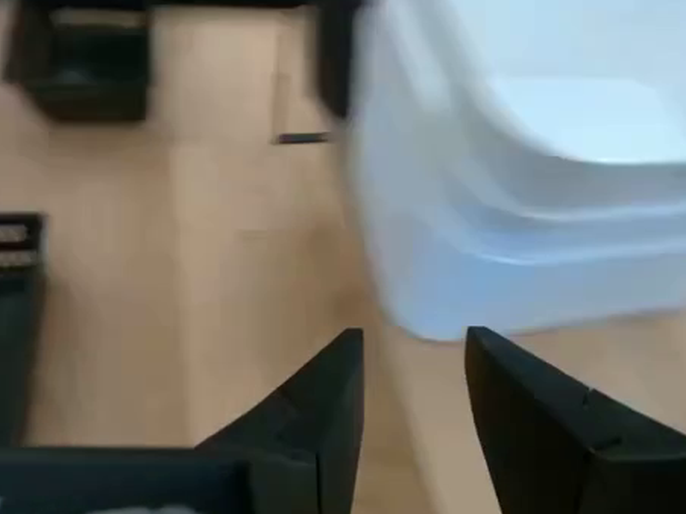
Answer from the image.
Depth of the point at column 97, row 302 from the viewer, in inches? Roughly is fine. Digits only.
14

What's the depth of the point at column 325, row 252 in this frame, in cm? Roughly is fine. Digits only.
40

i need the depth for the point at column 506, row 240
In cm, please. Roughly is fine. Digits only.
16

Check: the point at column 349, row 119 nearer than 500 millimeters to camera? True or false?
True

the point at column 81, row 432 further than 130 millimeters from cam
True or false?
True

